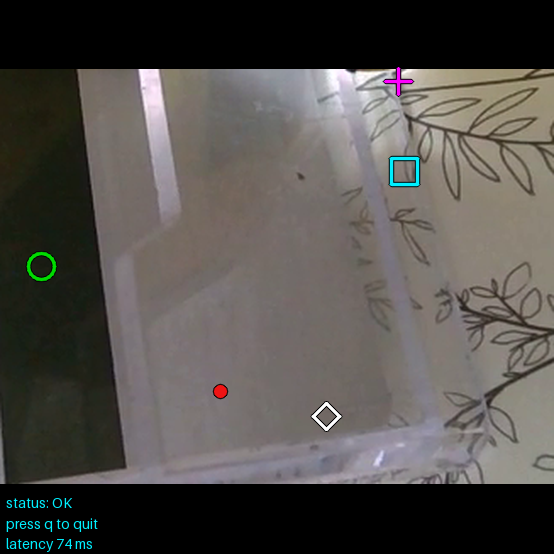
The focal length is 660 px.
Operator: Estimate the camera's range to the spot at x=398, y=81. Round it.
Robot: 10cm
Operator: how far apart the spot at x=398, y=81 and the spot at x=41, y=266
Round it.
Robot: 6cm
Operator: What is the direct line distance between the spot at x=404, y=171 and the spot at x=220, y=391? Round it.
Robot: 4cm
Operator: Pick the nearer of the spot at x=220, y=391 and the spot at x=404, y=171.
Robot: the spot at x=220, y=391
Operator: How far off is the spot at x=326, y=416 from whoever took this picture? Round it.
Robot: 9cm
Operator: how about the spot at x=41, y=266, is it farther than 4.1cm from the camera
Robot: yes
